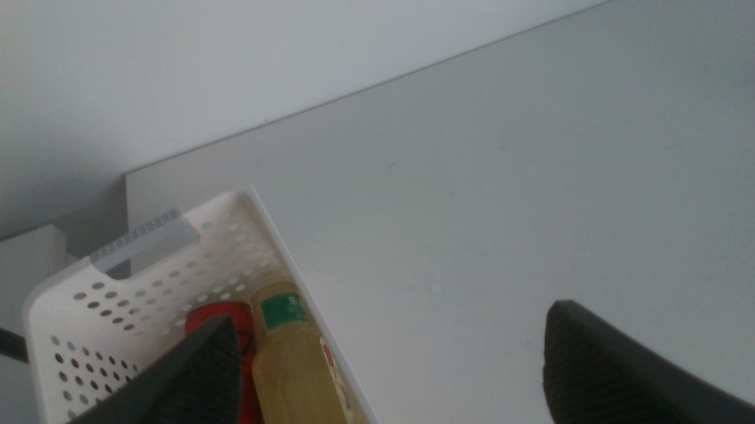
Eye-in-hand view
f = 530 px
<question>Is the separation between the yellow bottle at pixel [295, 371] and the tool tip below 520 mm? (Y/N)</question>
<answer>Y</answer>
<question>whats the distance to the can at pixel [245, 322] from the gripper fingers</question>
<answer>349 mm</answer>
